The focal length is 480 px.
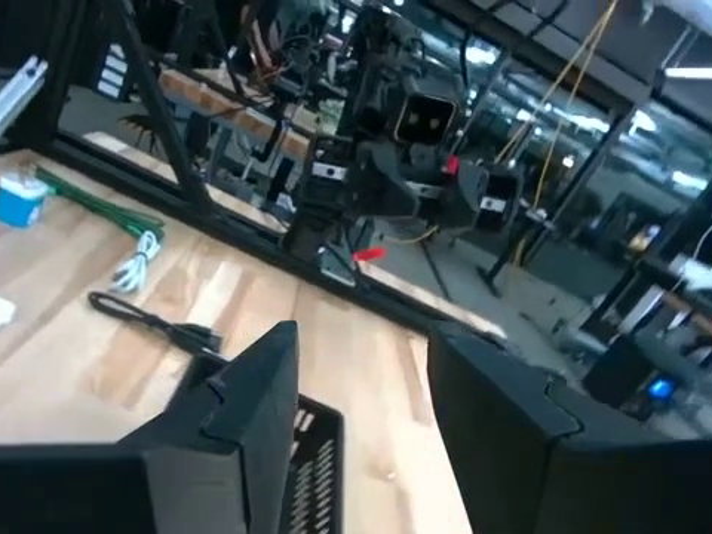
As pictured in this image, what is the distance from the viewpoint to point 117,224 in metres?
0.517

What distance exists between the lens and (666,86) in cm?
421.6

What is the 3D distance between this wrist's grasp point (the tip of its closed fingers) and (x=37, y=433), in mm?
259

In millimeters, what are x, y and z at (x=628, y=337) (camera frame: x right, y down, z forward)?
(1822, 472, 3343)

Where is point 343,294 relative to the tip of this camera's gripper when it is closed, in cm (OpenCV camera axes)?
(-2.2, 1.9, 54.1)

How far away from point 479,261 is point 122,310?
4600mm

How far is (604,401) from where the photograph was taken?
3271 mm

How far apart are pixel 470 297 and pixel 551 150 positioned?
5.130ft

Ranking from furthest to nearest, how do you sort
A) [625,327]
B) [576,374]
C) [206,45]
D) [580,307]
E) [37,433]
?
[580,307] > [625,327] > [576,374] > [206,45] > [37,433]

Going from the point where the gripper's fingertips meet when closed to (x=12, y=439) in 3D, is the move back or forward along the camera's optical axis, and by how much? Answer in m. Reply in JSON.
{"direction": "forward", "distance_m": 0.149}

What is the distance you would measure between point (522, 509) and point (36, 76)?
64.2 cm

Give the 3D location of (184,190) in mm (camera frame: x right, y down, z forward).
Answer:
(-216, -96, 597)

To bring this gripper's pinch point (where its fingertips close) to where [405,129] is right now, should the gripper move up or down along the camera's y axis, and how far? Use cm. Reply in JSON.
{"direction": "up", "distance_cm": 13.3}

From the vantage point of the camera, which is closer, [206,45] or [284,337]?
[284,337]

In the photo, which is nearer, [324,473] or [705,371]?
[324,473]

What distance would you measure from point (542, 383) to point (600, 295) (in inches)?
188.71

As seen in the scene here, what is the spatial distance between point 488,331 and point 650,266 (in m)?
3.593

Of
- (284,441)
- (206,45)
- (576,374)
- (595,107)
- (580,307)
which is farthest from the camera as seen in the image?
(580,307)

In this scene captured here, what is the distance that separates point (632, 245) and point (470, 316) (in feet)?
12.132

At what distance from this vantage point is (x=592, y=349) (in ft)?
12.343

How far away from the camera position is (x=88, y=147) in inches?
23.99

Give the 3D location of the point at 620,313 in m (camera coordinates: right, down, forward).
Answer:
(2.085, 0.368, 3.931)

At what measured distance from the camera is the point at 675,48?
13.327 ft

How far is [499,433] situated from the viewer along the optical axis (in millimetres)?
74

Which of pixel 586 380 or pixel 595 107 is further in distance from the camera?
pixel 595 107

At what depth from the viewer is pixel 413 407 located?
1.660 ft

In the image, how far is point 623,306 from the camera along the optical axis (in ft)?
12.853
